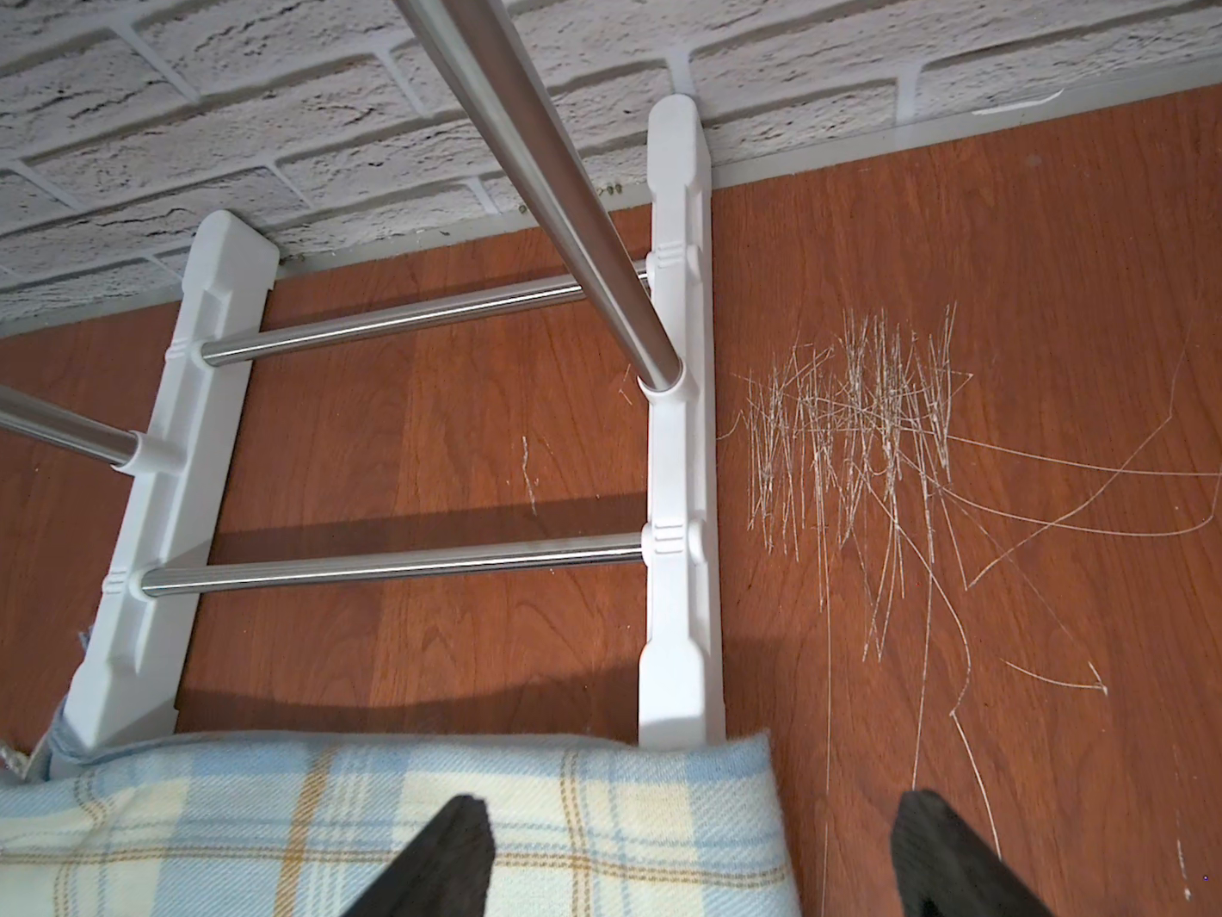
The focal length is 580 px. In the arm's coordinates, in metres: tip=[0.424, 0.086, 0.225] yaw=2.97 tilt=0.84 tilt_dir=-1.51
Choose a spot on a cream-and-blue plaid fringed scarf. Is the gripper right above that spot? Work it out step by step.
Cream-and-blue plaid fringed scarf: pixel (178, 869)
Spot straight below the gripper: (802, 762)
Error right in the image ≈ -0.348 m
Error up in the image ≈ -0.060 m
Image right, in the arm's axes = (cos(yaw), sin(yaw)) = (cos(2.97), sin(2.97)) = (-0.985, 0.171)
Image up, in the arm's axes = (-sin(yaw), cos(yaw)) = (-0.171, -0.985)
Move = error right × image right + error up × image up = -0.348 × (-0.985, 0.171) + (-0.060) × (-0.171, -0.985) = (0.353, 0.000) m
Goal = tip + move = (0.424, 0.086) + (0.353, 0.000) = (0.777, 0.086) m
Length of the move = √(0.353² + 0.000²) = 0.353 m
Lined up (within 0.02 m)? 0.353 ≥ 0.02, so no
